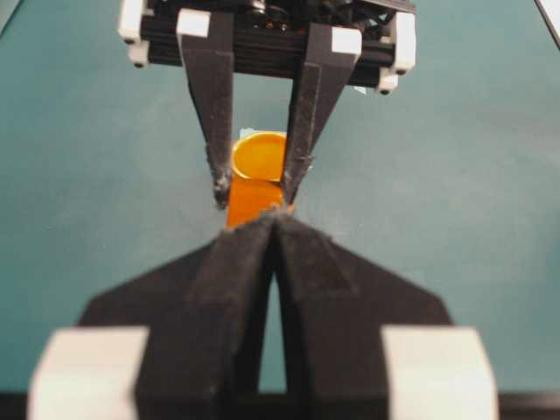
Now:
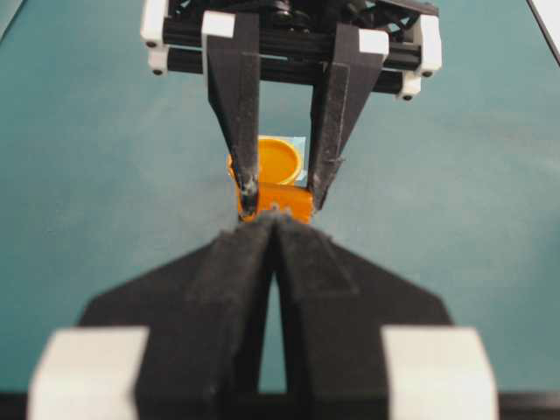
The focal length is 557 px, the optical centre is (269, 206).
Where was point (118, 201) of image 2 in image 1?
[118, 199]
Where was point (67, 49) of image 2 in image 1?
[66, 45]
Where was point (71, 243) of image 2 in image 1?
[70, 242]
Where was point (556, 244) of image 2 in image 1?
[559, 240]
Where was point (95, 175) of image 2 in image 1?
[95, 173]
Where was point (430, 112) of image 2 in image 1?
[432, 106]
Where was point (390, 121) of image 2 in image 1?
[392, 116]
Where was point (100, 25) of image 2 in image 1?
[98, 20]
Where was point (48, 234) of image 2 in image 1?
[47, 233]
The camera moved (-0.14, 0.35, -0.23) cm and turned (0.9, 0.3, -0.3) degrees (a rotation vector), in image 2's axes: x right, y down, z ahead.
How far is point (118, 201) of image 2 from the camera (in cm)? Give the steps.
In image 1: (118, 199)
Lens distortion: small
Without the rotation = (118, 199) rotated by (-0.9, -0.3, 0.3) degrees = (115, 207)
Shift in y = 207 − 201 = 6 px, too small to triangulate
Depth ≈ 30.9 cm
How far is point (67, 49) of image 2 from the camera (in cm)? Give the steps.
In image 1: (66, 45)
Lens distortion: small
Without the rotation = (66, 45) rotated by (-0.9, -0.3, 0.3) degrees = (64, 53)
Shift in y = 53 − 49 = 4 px, too small to triangulate
Depth ≈ 39.2 cm
